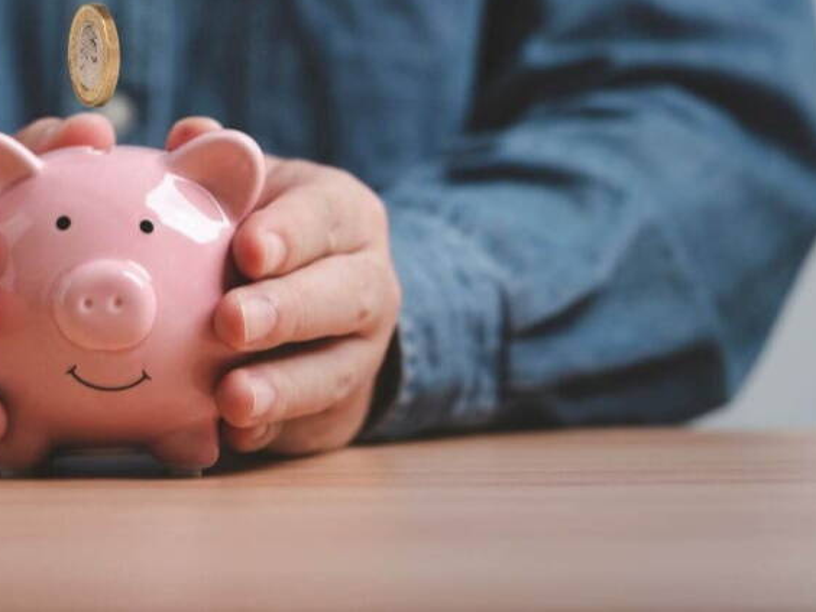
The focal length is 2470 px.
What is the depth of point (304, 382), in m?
0.643
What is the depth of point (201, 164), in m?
0.634
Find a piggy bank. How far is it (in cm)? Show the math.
Pixel: (104, 290)
Edge pixels: (99, 446), (113, 148)
Apparent size = √((113 − 99)² + (446 − 148)²) = 298 px
Real size ≈ 7.5 cm
Distance from the camera = focal length × real size / apparent size = 2470 × 7.5 / 298 = 62.2 cm
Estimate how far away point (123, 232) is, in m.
0.618
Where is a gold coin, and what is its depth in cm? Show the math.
Pixel: (94, 55)
Edge pixels: (93, 5), (94, 106)
Apparent size = √((94 − 93)² + (106 − 5)²) = 101 px
Real size ≈ 2.7 cm
Distance from the camera = focal length × real size / apparent size = 2470 × 2.7 / 101 = 66.0 cm
